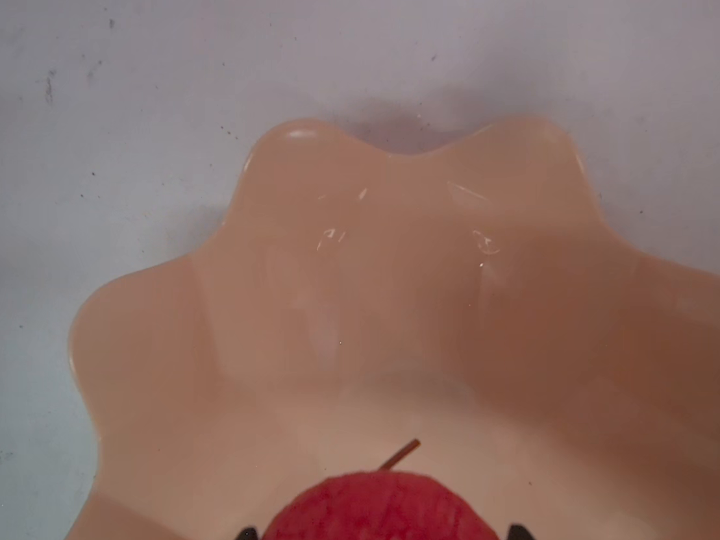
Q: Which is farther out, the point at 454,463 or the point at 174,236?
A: The point at 174,236
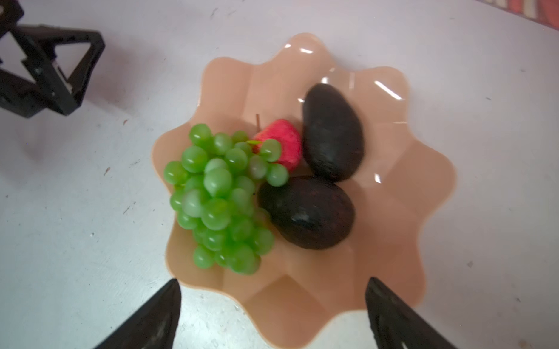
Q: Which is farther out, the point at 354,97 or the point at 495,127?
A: The point at 495,127
